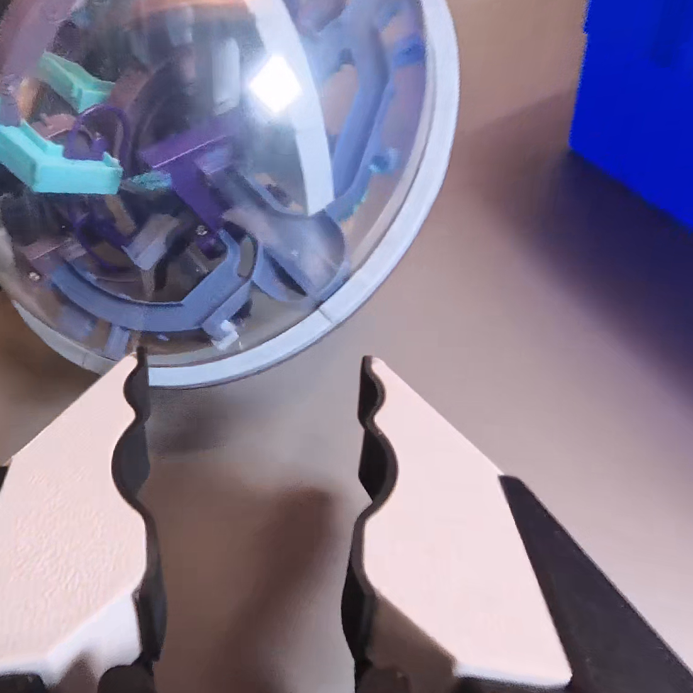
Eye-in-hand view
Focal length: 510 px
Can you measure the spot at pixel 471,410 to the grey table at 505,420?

My estimate is 12 millimeters.

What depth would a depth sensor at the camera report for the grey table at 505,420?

189 millimeters.

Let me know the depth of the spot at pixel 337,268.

Its depth is about 139 millimeters.

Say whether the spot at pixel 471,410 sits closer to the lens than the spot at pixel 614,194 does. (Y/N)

Y.

